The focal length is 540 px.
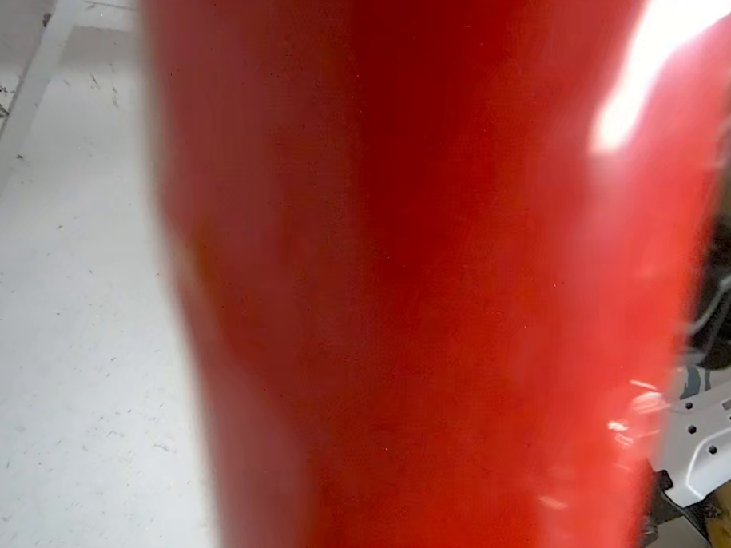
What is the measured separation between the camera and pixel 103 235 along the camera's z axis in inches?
14.84

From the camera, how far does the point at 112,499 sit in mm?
279

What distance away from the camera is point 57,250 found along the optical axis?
347 millimetres

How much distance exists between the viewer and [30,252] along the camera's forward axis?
334mm

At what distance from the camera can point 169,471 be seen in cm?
30.8

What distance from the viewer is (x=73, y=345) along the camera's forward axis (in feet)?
1.034

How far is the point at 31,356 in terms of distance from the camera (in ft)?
0.972
